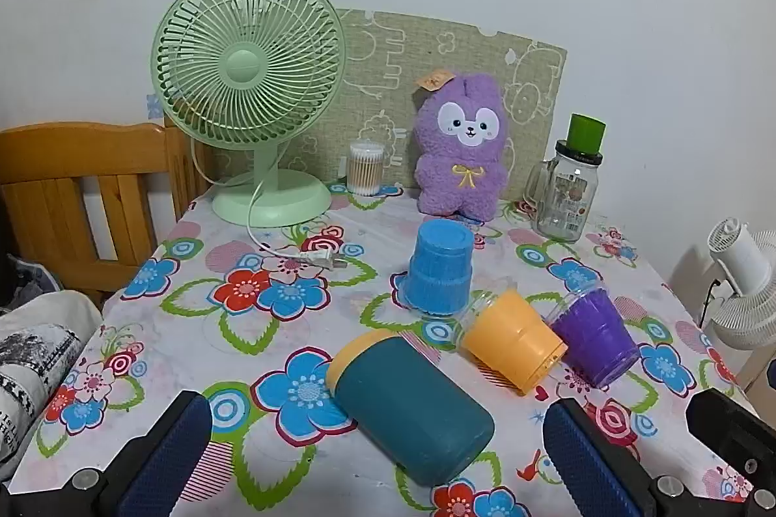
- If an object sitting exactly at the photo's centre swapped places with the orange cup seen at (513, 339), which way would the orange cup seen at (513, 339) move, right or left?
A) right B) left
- B) left
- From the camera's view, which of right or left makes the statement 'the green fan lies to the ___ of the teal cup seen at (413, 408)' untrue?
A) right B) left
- A) right
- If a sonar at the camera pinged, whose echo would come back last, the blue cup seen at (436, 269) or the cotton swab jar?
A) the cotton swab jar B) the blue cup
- A) the cotton swab jar
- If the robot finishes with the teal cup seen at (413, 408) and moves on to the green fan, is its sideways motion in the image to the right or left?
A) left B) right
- A) left
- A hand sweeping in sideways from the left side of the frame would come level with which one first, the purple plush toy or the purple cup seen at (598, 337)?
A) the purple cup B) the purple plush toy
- B) the purple plush toy
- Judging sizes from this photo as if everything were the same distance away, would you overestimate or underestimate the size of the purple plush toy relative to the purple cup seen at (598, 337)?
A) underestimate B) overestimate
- A) underestimate
